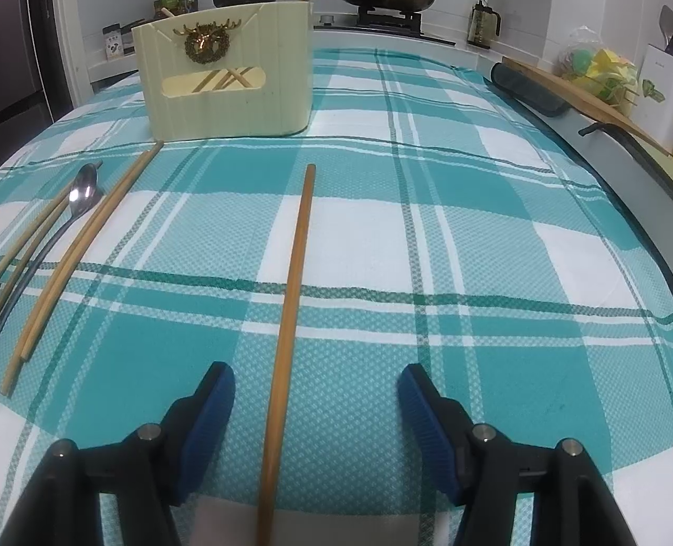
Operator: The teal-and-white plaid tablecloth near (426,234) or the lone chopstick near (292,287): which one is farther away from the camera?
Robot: the teal-and-white plaid tablecloth
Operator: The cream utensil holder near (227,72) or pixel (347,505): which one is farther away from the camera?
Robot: the cream utensil holder near (227,72)
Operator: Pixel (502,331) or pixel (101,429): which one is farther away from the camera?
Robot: pixel (502,331)
